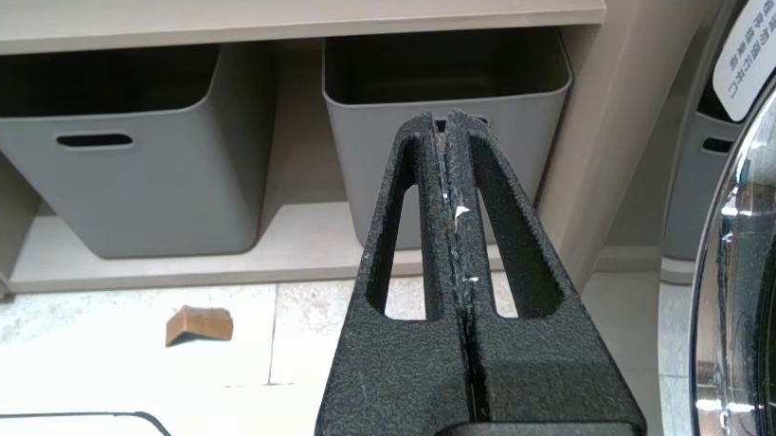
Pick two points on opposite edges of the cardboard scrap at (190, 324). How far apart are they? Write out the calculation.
Actual size ≈ 8.6 cm
Edge pixels: (166, 327), (232, 321)
Size in the image = √((232 − 166)² + (327 − 321)²) = 66 px
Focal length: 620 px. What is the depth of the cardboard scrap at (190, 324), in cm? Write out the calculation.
Distance from the camera = focal length × actual size ÷ size in the image = 620 × 8.6 ÷ 66 = 80.8 cm
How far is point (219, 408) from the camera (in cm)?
75.2
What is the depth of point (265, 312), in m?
0.83
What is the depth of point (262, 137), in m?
0.88
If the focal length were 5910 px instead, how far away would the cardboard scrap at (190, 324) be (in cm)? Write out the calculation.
Distance from the camera = focal length × actual size ÷ size in the image = 5910 × 8.6 ÷ 66 = 770.1 cm
